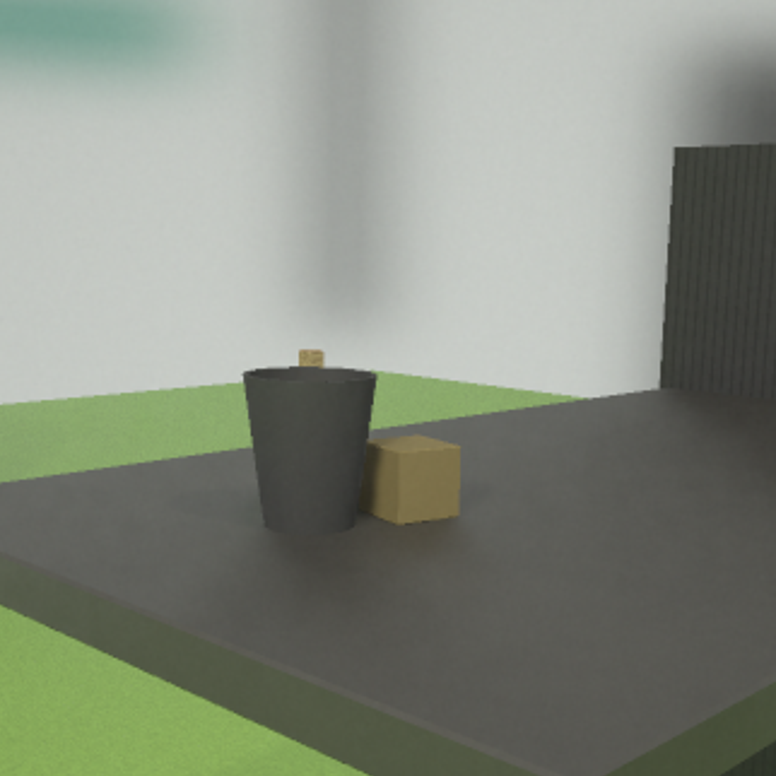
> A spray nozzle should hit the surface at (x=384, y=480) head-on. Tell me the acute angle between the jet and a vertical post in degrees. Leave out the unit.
90
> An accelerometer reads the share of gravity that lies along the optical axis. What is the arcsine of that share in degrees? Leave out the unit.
7
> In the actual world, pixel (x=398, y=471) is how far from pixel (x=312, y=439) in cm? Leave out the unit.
6.2
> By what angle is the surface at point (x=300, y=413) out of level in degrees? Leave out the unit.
82
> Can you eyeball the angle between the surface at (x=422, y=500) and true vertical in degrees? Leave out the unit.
0
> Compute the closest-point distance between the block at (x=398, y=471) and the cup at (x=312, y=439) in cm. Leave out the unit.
1.0
